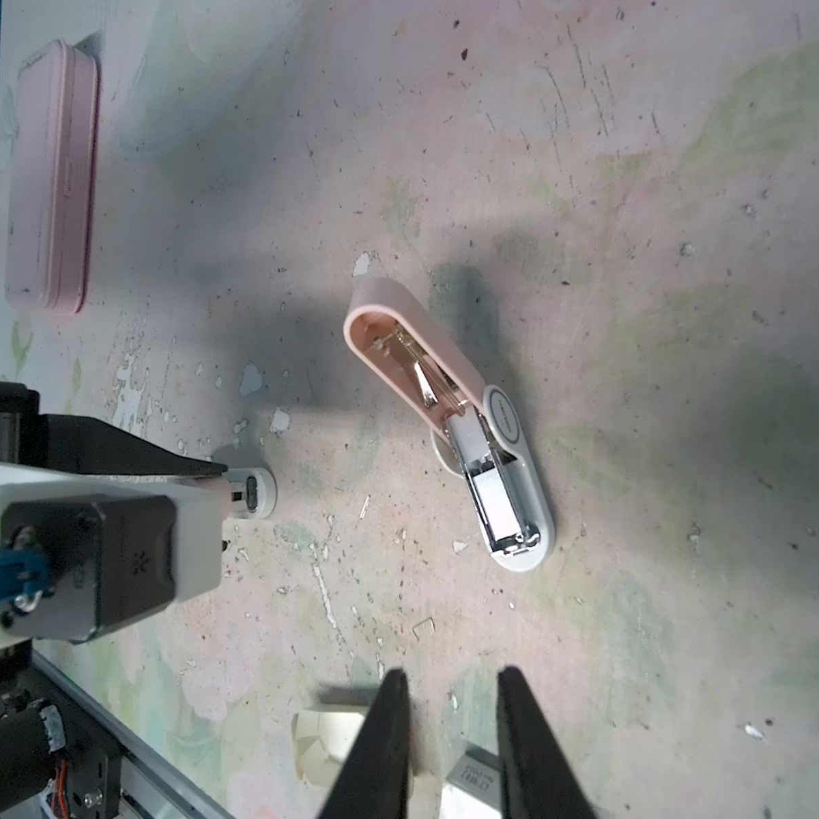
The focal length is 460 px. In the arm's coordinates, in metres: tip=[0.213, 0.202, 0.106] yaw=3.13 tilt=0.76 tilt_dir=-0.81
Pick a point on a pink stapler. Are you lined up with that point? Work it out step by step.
Pink stapler: pixel (396, 336)
Where the gripper would land if it went straight down: (579, 584)
Offset right in the image ≈ -0.042 m
Offset up in the image ≈ 0.082 m
Image right, in the arm's axes = (cos(yaw), sin(yaw)) = (cos(3.13), sin(3.13)) = (-1.000, 0.012)
Image up, in the arm's axes = (-sin(yaw), cos(yaw)) = (-0.012, -1.000)
Move = offset right × image right + offset up × image up = -0.042 × (-1.000, 0.012) + 0.082 × (-0.012, -1.000) = (0.041, -0.083) m
New position = tip + move = (0.213, 0.202) + (0.041, -0.083) = (0.254, 0.119) m
Distance to move = √(0.041² + (-0.083)²) = 0.093 m
Lined up (within 0.02 m)? 0.093 ≥ 0.02, so no
